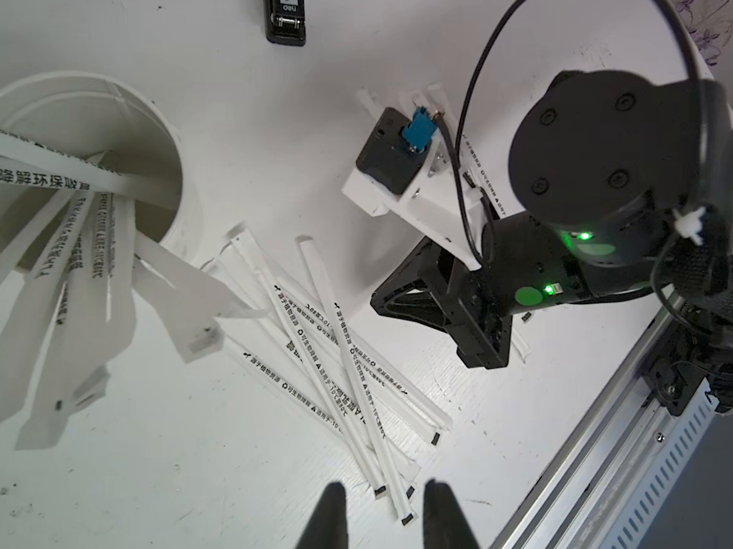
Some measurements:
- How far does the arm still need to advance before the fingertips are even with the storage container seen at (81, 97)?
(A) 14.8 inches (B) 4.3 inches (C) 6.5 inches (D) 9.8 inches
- C
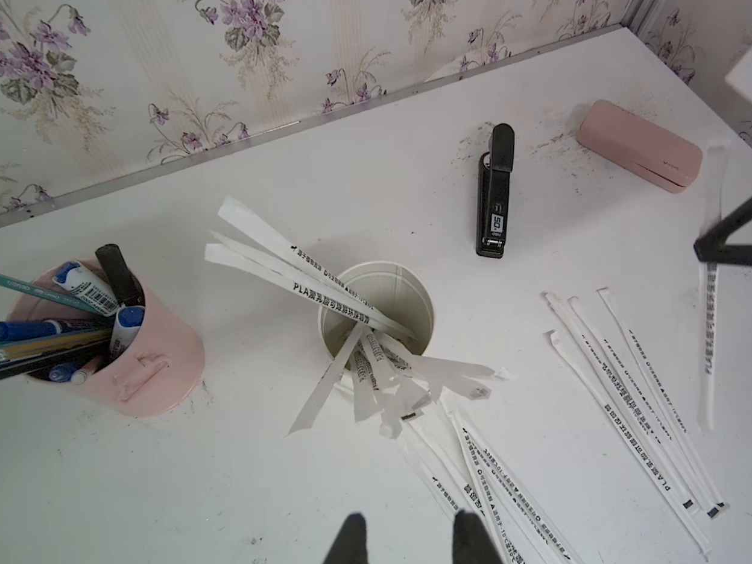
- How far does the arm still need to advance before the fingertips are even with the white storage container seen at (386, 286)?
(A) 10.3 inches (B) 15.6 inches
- A
